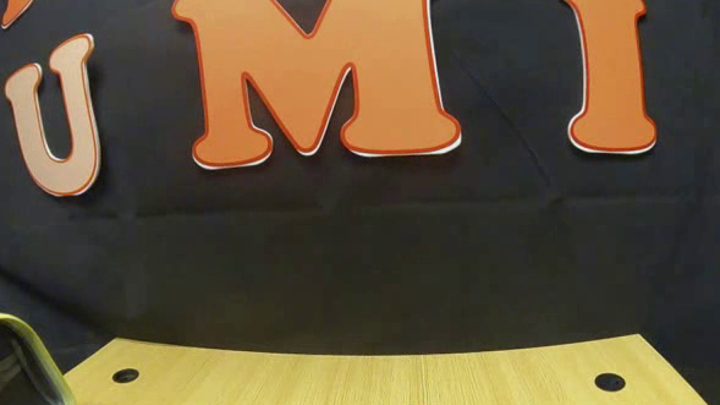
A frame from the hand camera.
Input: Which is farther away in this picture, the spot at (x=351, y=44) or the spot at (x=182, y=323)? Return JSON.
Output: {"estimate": "spot at (x=182, y=323)"}
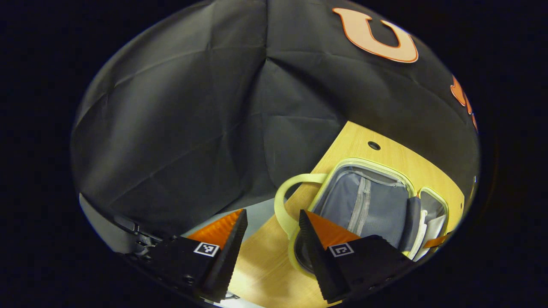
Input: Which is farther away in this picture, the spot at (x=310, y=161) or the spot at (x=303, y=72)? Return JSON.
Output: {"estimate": "spot at (x=310, y=161)"}
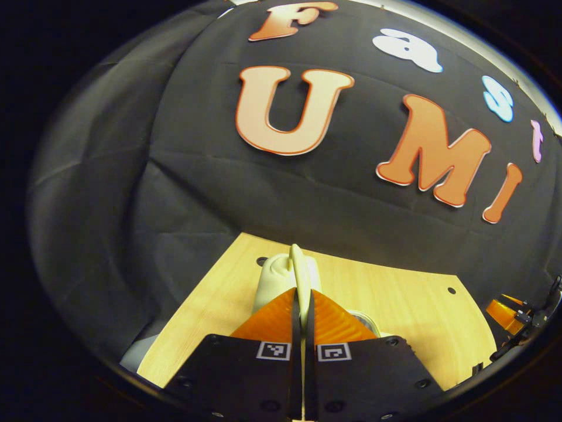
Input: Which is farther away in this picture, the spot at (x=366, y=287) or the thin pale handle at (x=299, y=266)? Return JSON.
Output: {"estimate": "spot at (x=366, y=287)"}
